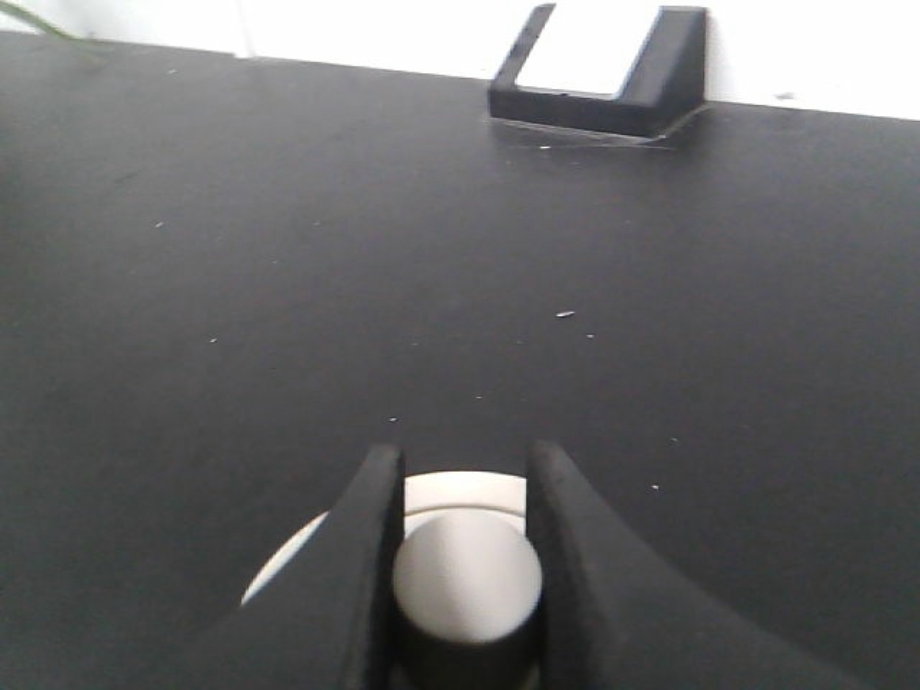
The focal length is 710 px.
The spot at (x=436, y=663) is 10.2 cm above the table.
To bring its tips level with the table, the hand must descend 10.2 cm.
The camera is 19.3 cm above the table.
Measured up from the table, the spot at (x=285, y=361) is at 0.0 cm.
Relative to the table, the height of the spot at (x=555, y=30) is 5.8 cm.
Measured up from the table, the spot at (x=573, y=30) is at 5.8 cm.
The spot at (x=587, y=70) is 3.9 cm above the table.
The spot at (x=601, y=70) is 3.9 cm above the table.
